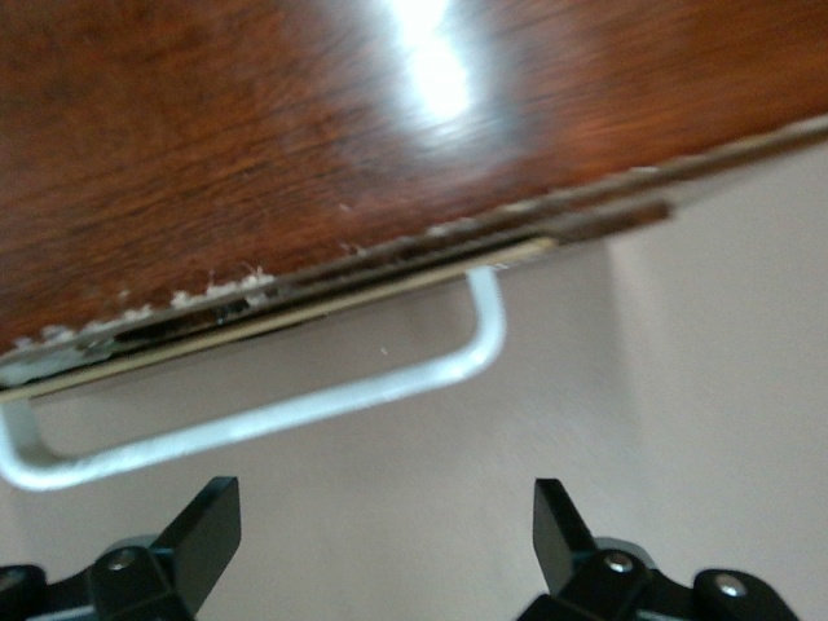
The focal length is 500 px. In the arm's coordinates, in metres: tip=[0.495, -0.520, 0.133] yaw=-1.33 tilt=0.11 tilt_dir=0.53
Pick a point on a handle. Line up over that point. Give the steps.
Handle: at (260, 419)
Where the gripper would land: (409, 423)
Error right in the picture ≈ -0.037 m
Error up in the picture ≈ 0.031 m
Picture right, in the arm's axes = (cos(yaw), sin(yaw)) = (cos(-1.33), sin(-1.33)) = (0.238, -0.971)
Picture up, in the arm's axes = (-sin(yaw), cos(yaw)) = (0.971, 0.238)
Move = error right × picture right + error up × picture up = -0.037 × (0.238, -0.971) + 0.031 × (0.971, 0.238) = (0.021, 0.043) m
New position = tip + move = (0.495, -0.520) + (0.021, 0.043) = (0.516, -0.477) m
Length of the move = √(0.021² + 0.043²) = 0.048 m
Already lined up (within 0.02 m)? 0.048 ≥ 0.02, so no
